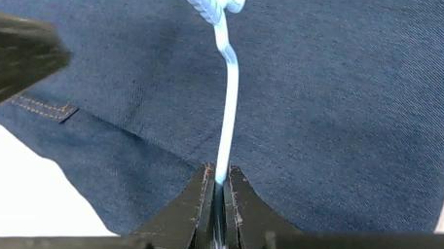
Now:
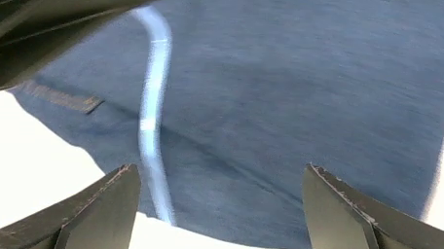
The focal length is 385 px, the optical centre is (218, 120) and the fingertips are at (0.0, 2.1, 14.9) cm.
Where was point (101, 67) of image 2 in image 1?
[77, 72]
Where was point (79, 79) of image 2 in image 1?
[53, 84]
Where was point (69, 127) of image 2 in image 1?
[39, 136]
